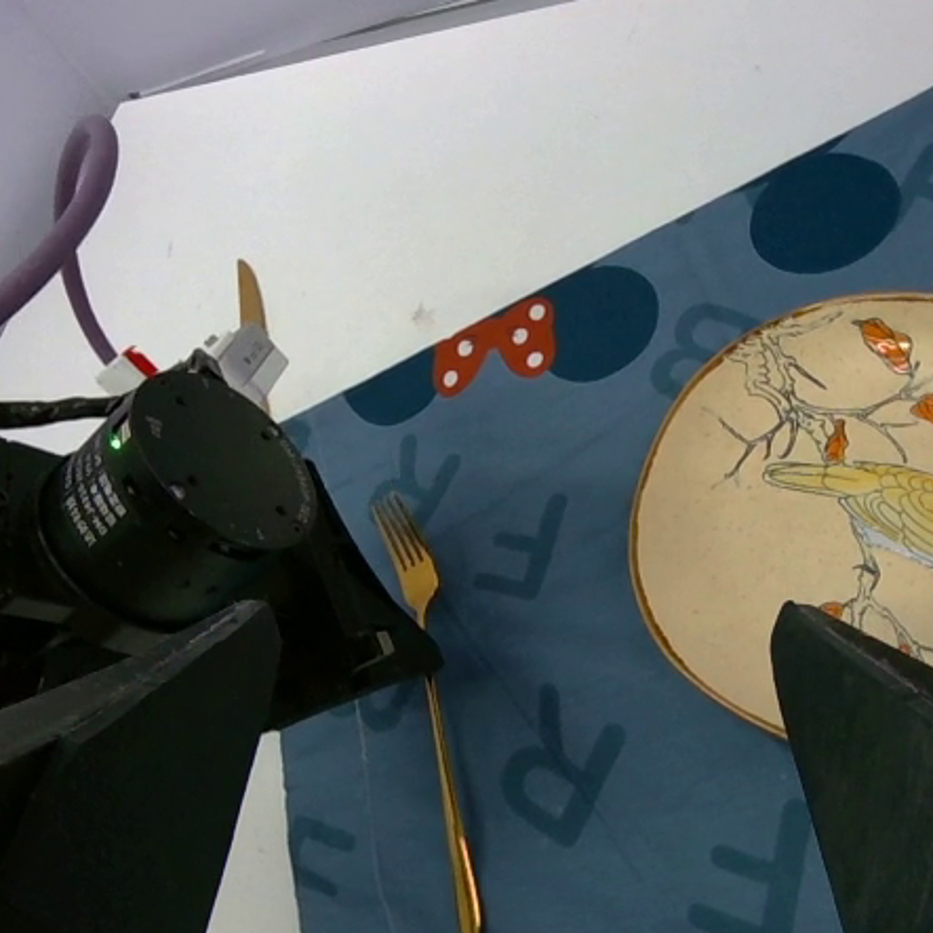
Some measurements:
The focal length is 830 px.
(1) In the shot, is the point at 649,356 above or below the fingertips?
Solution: above
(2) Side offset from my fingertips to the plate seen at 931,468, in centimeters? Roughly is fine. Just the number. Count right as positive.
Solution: +17
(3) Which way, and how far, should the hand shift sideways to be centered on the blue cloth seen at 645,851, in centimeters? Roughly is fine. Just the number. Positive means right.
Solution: +5
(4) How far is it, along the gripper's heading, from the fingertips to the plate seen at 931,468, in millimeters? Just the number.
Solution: 149
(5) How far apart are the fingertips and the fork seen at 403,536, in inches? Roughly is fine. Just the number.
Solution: 12
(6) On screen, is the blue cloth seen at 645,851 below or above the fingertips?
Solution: below
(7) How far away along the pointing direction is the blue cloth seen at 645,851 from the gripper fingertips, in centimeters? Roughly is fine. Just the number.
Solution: 3
